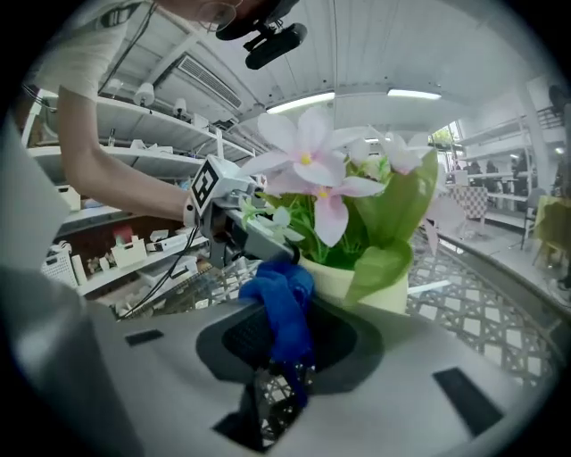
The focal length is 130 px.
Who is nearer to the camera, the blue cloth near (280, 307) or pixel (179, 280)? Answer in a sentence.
Between the blue cloth near (280, 307) and pixel (179, 280), the one that comes first in depth is the blue cloth near (280, 307).
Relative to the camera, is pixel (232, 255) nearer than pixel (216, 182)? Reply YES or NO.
NO
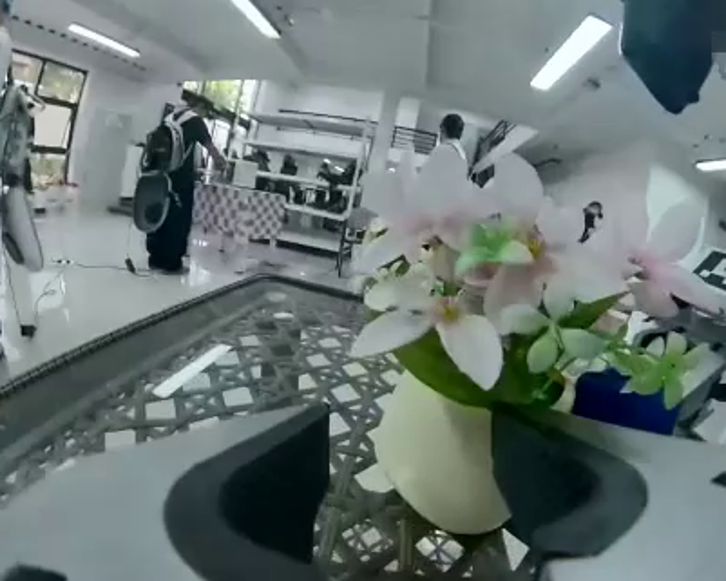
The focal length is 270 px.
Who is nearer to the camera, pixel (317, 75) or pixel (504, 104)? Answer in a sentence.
Between pixel (317, 75) and pixel (504, 104), the one that comes first in depth is pixel (504, 104).
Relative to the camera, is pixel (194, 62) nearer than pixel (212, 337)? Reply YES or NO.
NO
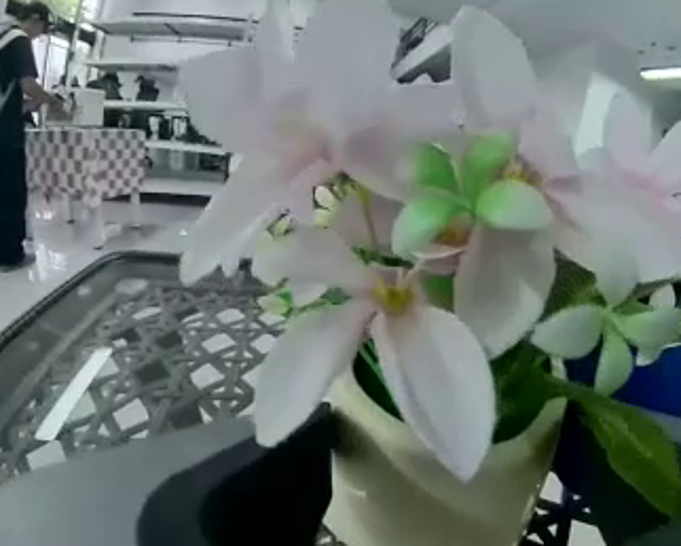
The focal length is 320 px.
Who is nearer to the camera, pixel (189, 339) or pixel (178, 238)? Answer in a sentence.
Between pixel (189, 339) and pixel (178, 238), the one that comes first in depth is pixel (189, 339).
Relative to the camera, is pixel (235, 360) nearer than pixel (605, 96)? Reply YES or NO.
YES
